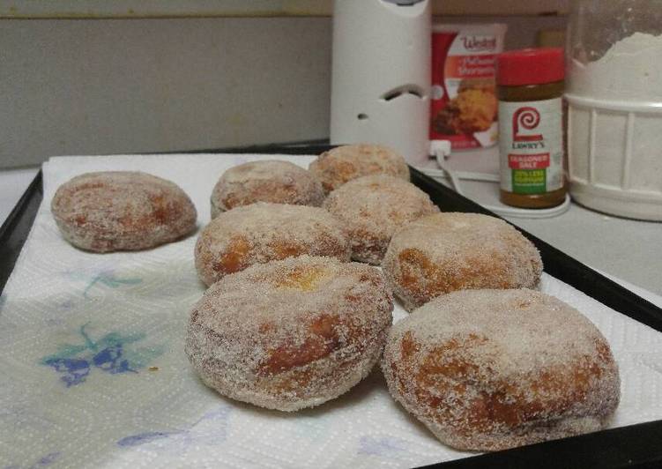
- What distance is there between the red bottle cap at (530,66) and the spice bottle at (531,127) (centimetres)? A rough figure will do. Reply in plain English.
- That's roughly 5 cm.
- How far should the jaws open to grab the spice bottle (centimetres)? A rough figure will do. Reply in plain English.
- About 5 cm.
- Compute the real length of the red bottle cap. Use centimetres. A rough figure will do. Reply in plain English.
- I'd put the red bottle cap at 5 cm.
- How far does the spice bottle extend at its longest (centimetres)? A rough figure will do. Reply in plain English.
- 13 cm, roughly.
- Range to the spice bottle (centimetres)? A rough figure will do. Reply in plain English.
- Its depth is about 81 cm.
